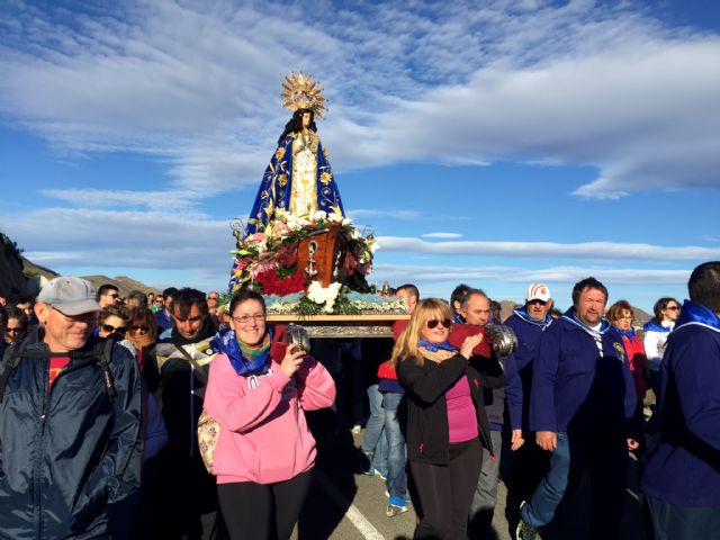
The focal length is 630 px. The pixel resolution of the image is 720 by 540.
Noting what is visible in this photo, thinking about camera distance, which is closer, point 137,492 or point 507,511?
point 137,492

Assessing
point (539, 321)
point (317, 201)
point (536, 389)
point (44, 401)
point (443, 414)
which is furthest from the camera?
point (317, 201)

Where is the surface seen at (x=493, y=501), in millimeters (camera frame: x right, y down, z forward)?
(1085, 1881, 5113)

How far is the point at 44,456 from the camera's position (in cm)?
280

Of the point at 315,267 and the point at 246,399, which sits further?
the point at 315,267

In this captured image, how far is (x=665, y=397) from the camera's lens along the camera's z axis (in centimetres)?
346

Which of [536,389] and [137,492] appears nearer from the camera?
[137,492]

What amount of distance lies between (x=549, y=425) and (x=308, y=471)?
223cm

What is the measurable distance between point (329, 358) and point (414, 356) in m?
5.20

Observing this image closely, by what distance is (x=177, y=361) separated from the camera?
4.60 m

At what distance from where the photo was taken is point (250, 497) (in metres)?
3.63

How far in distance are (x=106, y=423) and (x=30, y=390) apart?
37 centimetres

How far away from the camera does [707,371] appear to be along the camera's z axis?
10.4 feet

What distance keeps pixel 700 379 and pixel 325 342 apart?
6.61 metres

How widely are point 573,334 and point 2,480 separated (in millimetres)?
4210

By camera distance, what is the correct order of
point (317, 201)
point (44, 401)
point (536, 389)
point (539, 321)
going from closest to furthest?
point (44, 401) → point (536, 389) → point (539, 321) → point (317, 201)

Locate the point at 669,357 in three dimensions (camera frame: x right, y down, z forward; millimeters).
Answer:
(1681, 473, 3408)

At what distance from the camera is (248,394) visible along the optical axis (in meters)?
3.61

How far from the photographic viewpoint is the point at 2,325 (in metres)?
6.96

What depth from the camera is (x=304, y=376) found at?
13.3 feet

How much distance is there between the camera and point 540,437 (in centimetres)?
510

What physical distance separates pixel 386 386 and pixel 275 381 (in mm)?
2923

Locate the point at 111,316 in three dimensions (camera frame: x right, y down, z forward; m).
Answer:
(-1.96, 0.37, 4.98)
